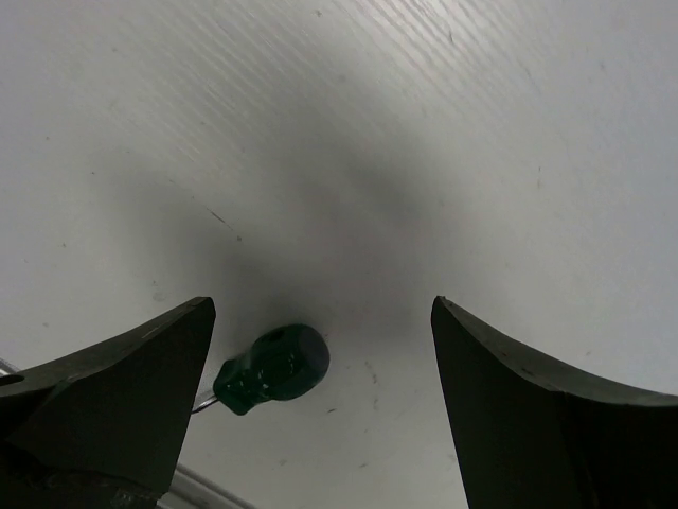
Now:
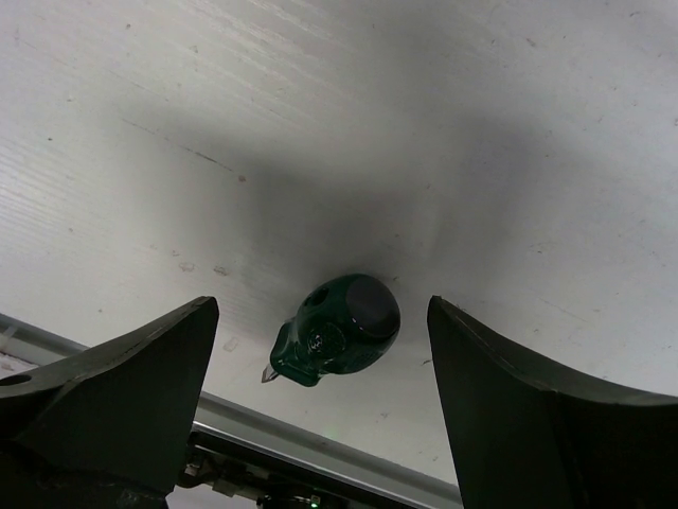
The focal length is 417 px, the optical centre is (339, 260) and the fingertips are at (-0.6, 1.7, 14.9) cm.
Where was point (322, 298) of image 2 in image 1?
[278, 336]
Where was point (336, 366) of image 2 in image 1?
[276, 392]
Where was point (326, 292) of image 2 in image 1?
[282, 332]
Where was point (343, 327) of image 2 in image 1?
[293, 358]
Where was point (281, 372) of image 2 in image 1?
[220, 398]
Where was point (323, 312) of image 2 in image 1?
[278, 346]
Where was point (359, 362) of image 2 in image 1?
[297, 389]
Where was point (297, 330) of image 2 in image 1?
[250, 360]
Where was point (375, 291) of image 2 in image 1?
[317, 338]
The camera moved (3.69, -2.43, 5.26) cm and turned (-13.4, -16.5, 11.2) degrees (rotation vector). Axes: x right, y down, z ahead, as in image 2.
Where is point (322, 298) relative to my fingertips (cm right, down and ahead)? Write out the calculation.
In image 1: (278, 336)
Lens distortion: small
Without the rotation = (278, 336) rotated by (13.4, 16.5, -11.2) degrees = (405, 236)
Parallax in x = 405 - 322 = 83 px
Pixels from centre = 405 - 339 = 66 px
Depth = (focal length * move right - pixels from centre * move ahead) / parallax = (417 * 3.69 - 66 * 5.26) / 83 = (1538.73 - 347.16) / 83 = 1191.57 / 83 = 14.4 cm
Right of the camera = (x - centre x) * depth / focal length = (322 - 339) * 14.4 / 417 = -0.6 cm
Down from the camera = (y - centre y) * depth / focal length = (298 - 260) * 14.4 / 417 = 1.3 cm
From the fingertips = (right, down, depth) - fingertips = (-0.6, 1.3, 14.4) - (-0.6, 1.7, 14.9) = (0.0, -0.4, -0.5) cm
Between the fingers? yes
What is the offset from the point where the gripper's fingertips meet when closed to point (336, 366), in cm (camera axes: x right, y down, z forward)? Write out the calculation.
In image 1: (276, 392)
Lens distortion: small
Without the rotation = (276, 392) rotated by (13.4, 16.5, -11.2) degrees = (413, 288)
Parallax in y = 288 - 366 = -78 px
Pixels from centre = 288 - 260 = 28 px
Depth = (focal length * move down - pixels from centre * move ahead) / parallax = (417 * (-2.43) - 28 * 5.26) / (-78) = (-1013.31 - 147.28) / (-78) = -1160.59 / (-78) = 14.9 cm
Right of the camera = (x - centre x) * depth / focal length = (336 - 339) * 14.9 / 417 = -0.1 cm
Down from the camera = (y - centre y) * depth / focal length = (366 - 260) * 14.9 / 417 = 3.8 cm
From the fingertips = (right, down, depth) - fingertips = (-0.1, 3.8, 14.9) - (-0.6, 1.7, 14.9) = (0.5, 2.1, 0.0) cm
Between the fingers? maybe
